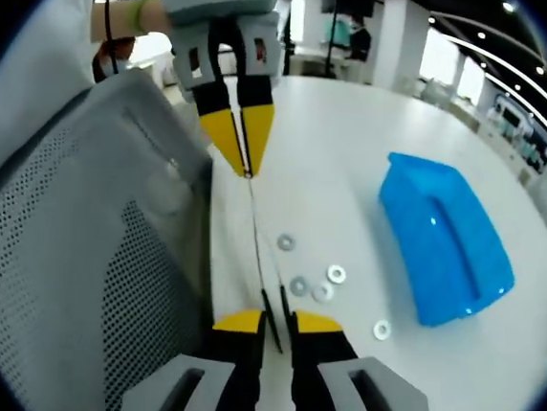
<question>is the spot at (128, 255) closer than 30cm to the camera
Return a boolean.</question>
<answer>true</answer>
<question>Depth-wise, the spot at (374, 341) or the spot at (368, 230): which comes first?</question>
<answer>spot at (374, 341)</answer>
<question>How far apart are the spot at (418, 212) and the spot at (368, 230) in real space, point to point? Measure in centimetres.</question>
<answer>5.4</answer>
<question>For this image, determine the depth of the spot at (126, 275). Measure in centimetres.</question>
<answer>12.3</answer>
